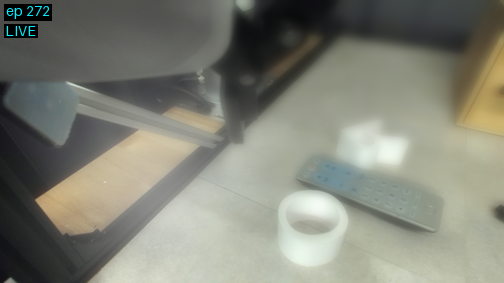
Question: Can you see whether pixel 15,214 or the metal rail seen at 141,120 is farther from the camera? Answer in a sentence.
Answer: When pixel 15,214 and the metal rail seen at 141,120 are compared by camera distance, the farther is the metal rail seen at 141,120.

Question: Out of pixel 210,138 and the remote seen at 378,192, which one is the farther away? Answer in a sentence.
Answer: When pixel 210,138 and the remote seen at 378,192 are compared by camera distance, the farther is pixel 210,138.

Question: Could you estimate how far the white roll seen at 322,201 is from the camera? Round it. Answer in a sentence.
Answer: The white roll seen at 322,201 lies at roughly 29 centimetres from the camera.

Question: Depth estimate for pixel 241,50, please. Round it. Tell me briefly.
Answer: Pixel 241,50 appears at a camera distance of 10 centimetres.

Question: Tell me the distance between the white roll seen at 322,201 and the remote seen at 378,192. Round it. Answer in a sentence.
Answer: The white roll seen at 322,201 and the remote seen at 378,192 are 7 centimetres apart.

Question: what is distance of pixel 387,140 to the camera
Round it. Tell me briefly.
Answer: The range from the camera to pixel 387,140 is 36 centimetres.

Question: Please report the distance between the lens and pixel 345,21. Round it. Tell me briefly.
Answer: Pixel 345,21 has a depth from the camera of 86 centimetres.

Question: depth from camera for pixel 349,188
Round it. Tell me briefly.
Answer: The z-distance from the camera to pixel 349,188 is 32 centimetres.

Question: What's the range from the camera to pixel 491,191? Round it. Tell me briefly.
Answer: Along the camera's viewing axis, pixel 491,191 is 34 centimetres out.

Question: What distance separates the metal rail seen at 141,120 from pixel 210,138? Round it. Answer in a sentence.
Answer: The vector from the metal rail seen at 141,120 to pixel 210,138 has a length of 11 centimetres.

